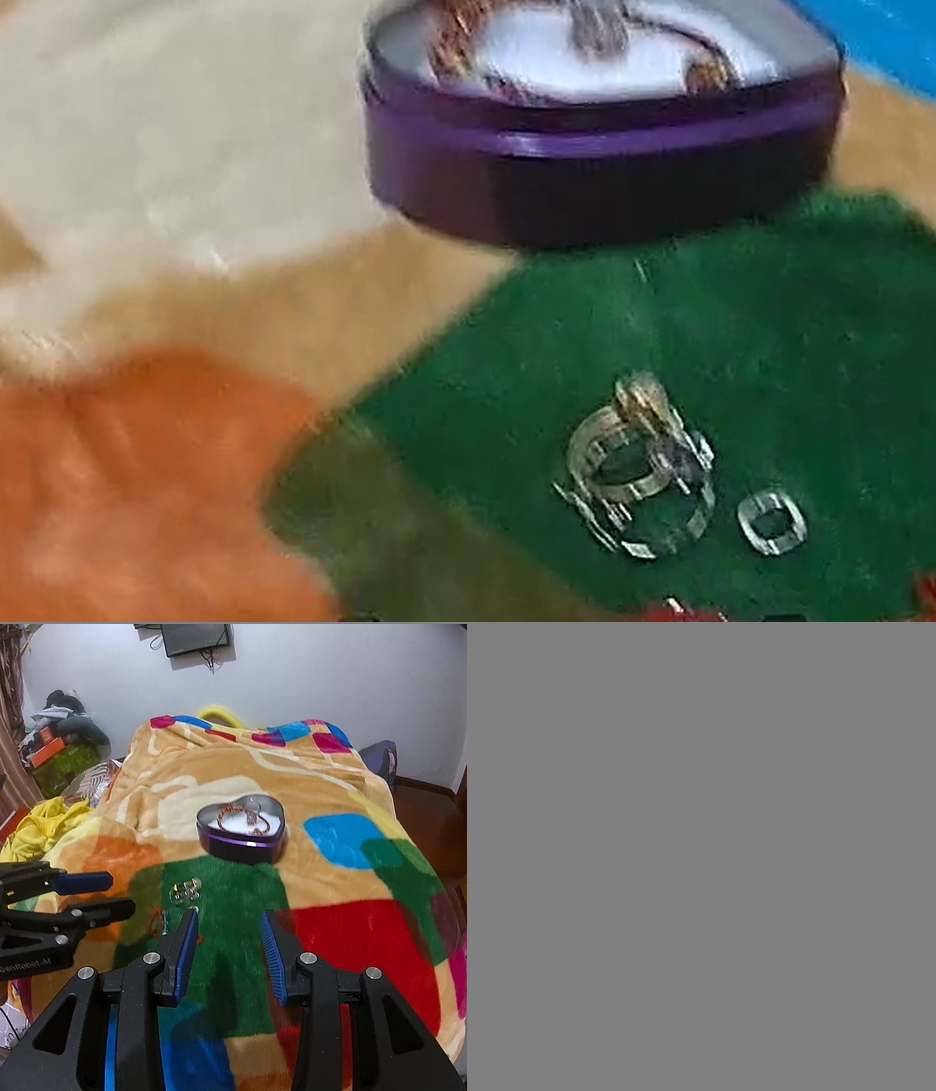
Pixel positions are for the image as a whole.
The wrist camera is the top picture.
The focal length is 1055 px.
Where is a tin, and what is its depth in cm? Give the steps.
Position in the image: (601, 138)
Endpoints: (362, 84), (845, 84)
Apparent size = 845 - 362 = 483 px
Real size ≈ 9.9 cm
Distance from the camera = focal length * real size / apparent size = 1055 * 9.9 / 483 = 21.6 cm
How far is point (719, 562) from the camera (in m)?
0.170
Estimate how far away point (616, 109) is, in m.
0.195
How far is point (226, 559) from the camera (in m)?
0.145
